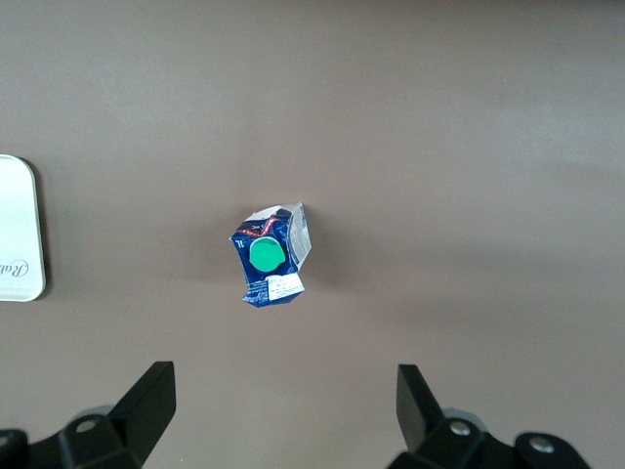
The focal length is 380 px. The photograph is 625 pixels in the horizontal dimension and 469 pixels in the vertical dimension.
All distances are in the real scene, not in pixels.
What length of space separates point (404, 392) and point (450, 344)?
19.80 inches

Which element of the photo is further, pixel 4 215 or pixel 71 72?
pixel 4 215

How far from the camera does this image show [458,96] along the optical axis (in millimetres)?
517

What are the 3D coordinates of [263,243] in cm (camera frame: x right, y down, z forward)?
(-5.0, 0.7, 36.3)

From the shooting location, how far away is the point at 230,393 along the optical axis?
2.015 feet

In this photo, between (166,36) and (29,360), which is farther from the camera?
(29,360)

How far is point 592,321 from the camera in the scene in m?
0.580

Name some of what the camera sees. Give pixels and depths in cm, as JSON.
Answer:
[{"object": "milk", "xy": [271, 256], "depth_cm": 36.6}, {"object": "cream tray", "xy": [18, 230], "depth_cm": 55.6}]

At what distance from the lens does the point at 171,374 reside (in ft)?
0.495

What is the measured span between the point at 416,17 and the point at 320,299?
0.416 m

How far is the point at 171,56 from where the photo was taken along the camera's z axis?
1.677 ft

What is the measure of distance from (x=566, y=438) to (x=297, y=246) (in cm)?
57.2

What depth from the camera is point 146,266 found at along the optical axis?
22.53 inches

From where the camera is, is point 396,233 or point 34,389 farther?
point 34,389

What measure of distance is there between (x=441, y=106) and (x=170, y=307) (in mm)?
498

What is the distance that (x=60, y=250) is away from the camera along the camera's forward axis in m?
0.569

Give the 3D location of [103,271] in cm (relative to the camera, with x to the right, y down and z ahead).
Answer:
(-32.5, 5.4, 57.5)

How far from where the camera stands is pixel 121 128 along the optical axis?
531 mm
